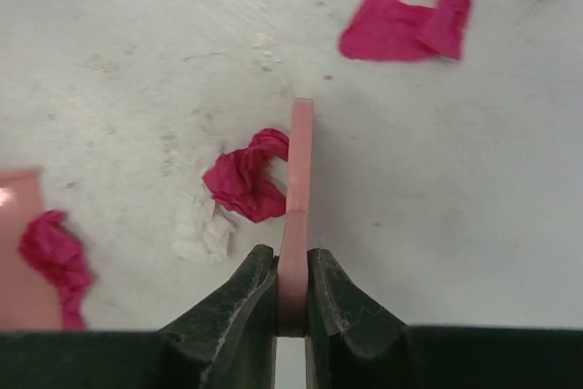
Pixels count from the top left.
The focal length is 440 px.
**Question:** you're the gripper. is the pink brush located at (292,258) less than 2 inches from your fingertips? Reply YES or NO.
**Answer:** YES.

